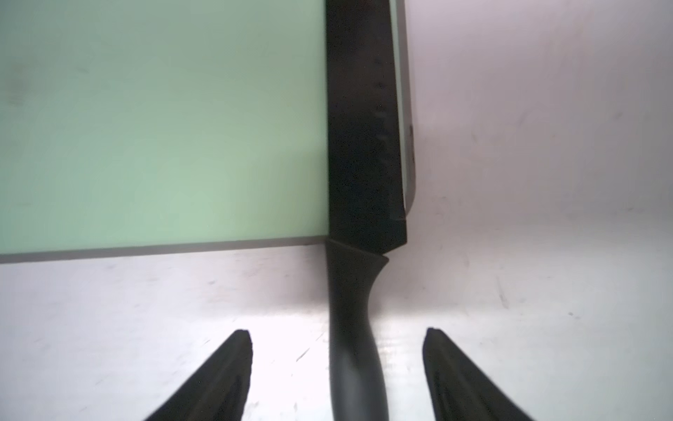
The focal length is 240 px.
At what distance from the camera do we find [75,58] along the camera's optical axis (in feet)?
0.461

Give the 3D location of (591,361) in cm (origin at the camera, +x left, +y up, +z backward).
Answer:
(-15.0, -8.2, -13.7)

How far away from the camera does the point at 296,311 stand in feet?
0.456

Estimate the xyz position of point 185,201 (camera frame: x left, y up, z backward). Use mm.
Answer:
(88, 5, -140)

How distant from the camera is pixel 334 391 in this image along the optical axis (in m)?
0.120

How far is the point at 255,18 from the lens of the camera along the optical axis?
0.142 m

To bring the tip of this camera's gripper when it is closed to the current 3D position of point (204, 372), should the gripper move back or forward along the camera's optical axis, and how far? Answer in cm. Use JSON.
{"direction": "back", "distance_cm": 2.5}

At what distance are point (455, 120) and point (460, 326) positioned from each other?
0.113 meters

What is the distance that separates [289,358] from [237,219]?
0.082 m

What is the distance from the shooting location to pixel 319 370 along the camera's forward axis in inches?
5.46

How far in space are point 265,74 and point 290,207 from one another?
76 mm

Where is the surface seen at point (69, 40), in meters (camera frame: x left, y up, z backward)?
(0.159, 0.094, -0.141)

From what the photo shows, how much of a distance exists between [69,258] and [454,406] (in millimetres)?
209

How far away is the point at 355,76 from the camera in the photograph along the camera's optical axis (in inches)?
5.48

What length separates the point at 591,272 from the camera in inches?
5.44

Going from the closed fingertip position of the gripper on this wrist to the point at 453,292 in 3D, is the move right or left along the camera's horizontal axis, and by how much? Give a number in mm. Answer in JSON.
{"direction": "right", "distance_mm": 69}

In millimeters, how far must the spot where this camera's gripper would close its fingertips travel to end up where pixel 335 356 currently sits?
34

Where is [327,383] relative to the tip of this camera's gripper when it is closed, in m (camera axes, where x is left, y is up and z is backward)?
(0.005, -0.044, -0.043)

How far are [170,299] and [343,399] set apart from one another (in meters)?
0.111

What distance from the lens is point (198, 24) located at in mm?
142

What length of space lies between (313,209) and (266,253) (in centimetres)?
3.7

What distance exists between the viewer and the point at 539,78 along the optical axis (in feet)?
0.465
